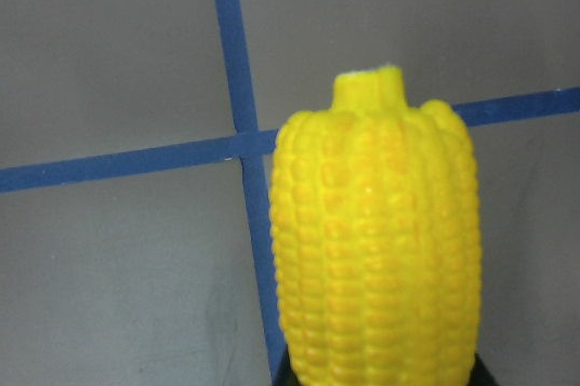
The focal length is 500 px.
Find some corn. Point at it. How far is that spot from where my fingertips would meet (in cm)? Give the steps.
Where the fingertips would meet: pixel (376, 362), depth ≈ 16.0 cm
Corn: pixel (376, 234), depth ≈ 11.0 cm
Forward = object depth - fingertip depth = 11.0 - 16.0 = -5.0 cm
Right of the fingertips ≈ -0.4 cm
Down from the fingertips ≈ -4.6 cm
Straight-line distance = √(forward² + right² + down²) = √((-5.0)² + (-0.4)² + (-4.6)²) = 6.8 cm
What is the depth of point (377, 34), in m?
0.202
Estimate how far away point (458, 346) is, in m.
0.117
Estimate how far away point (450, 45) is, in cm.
20.1
